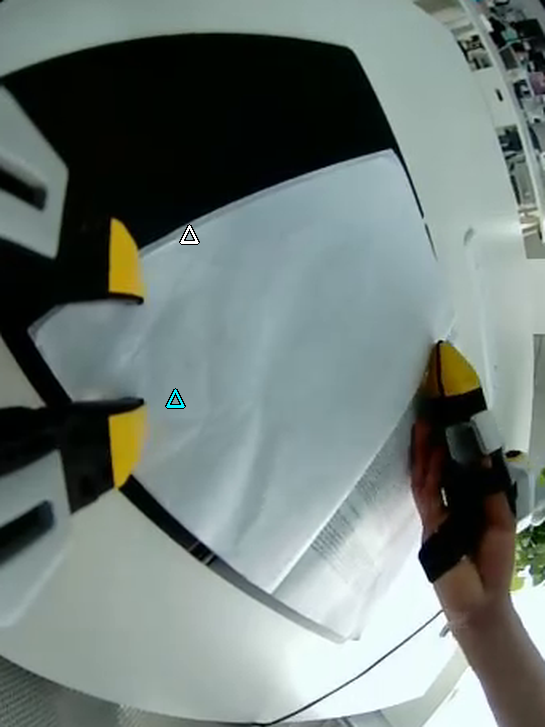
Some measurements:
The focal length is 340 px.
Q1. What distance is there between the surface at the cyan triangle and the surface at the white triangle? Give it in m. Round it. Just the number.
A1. 0.07

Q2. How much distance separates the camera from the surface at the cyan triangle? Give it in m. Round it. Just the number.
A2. 0.14

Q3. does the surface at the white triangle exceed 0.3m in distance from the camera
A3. no

